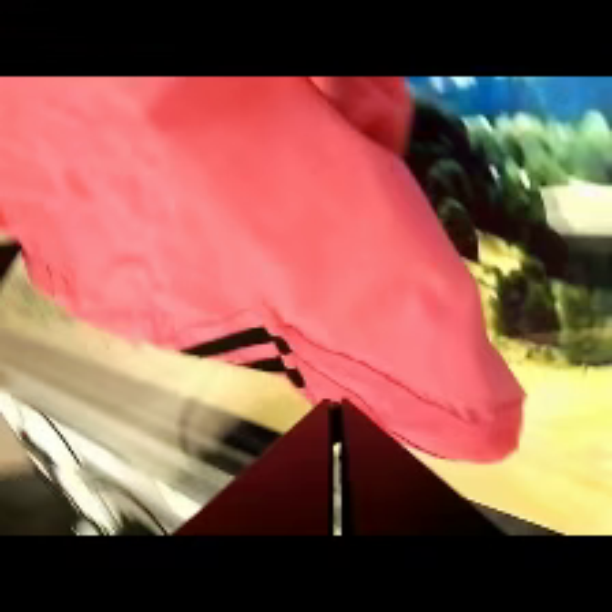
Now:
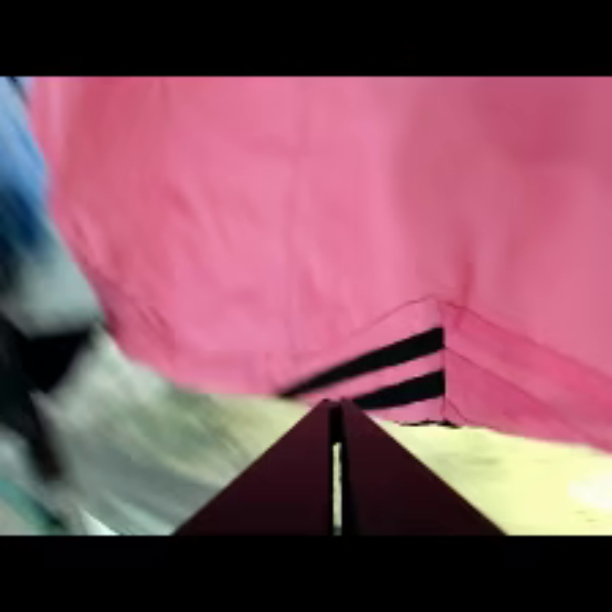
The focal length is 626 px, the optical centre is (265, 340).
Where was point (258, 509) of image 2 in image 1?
on the gripper
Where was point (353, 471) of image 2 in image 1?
on the gripper
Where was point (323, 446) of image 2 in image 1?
on the gripper
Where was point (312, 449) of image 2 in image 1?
on the gripper
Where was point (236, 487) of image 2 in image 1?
on the gripper
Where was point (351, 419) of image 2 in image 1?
on the gripper
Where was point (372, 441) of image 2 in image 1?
on the gripper
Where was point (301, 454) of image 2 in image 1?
on the gripper
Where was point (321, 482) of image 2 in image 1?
on the gripper
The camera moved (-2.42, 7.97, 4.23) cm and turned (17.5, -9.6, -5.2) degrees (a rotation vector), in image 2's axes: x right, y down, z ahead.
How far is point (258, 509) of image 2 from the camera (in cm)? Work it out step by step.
Same point in image 1: it moves with the camera, so can't triangulate
Depth by eye: about 10.7 cm
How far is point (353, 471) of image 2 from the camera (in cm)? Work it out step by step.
Same point in image 1: it moves with the camera, so can't triangulate
Depth by eye: about 13.1 cm
